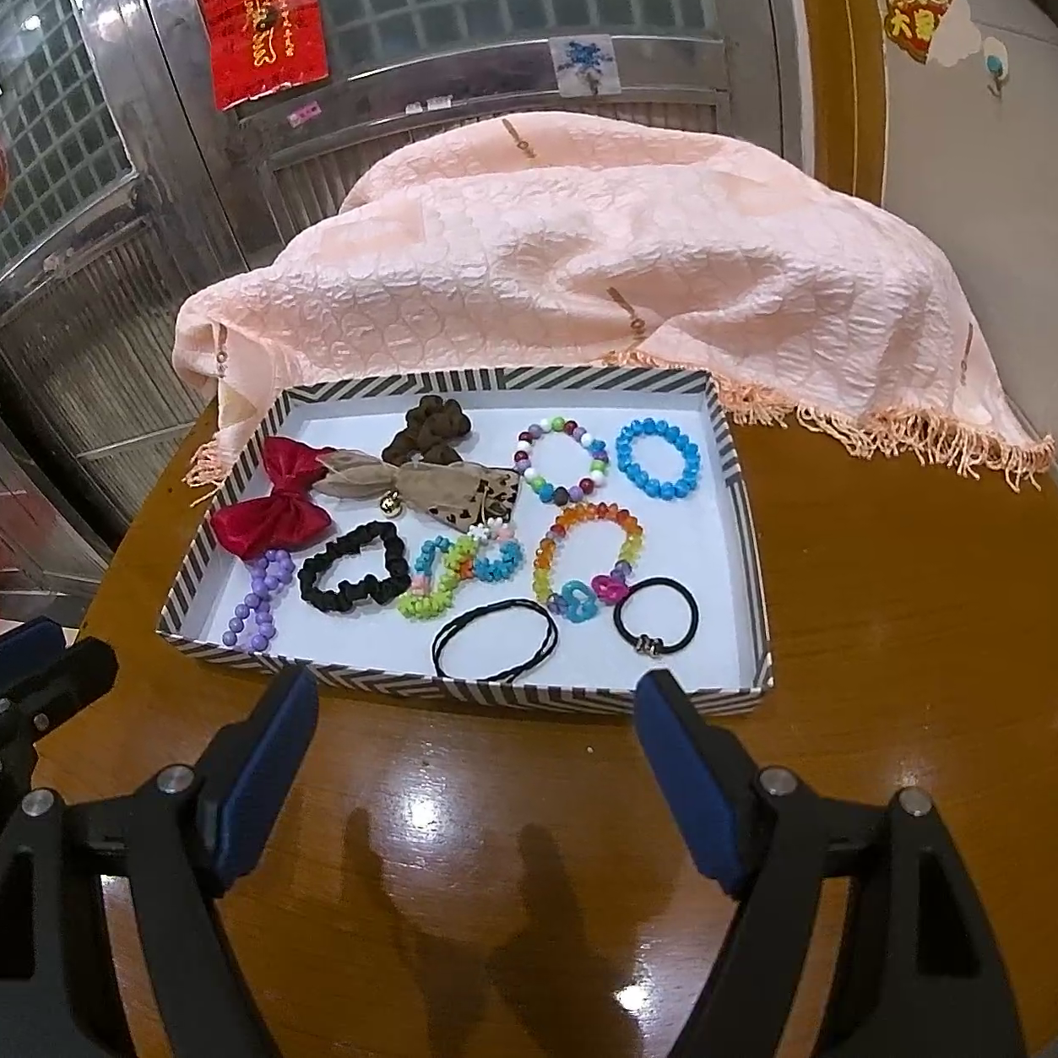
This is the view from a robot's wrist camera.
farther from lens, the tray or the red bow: The red bow.
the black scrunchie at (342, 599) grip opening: 6.8cm.
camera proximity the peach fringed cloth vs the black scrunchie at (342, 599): The black scrunchie.
